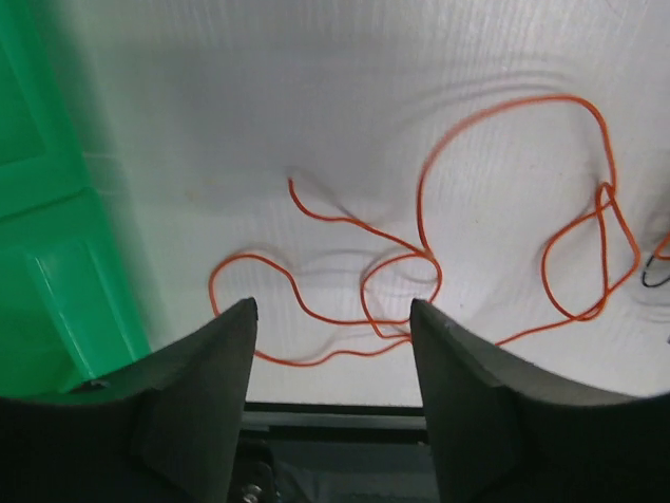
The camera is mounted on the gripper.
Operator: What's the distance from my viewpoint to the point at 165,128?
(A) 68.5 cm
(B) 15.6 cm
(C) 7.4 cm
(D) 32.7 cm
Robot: (B)
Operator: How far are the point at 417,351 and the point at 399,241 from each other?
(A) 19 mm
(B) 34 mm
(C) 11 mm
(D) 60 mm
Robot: (D)
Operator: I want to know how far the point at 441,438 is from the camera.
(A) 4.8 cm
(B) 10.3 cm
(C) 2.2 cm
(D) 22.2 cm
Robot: (B)
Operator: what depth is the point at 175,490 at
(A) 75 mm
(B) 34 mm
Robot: (A)
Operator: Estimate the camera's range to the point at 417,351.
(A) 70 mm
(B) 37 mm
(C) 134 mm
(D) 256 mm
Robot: (C)
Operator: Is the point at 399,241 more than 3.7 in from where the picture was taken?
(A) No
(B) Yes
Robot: (B)
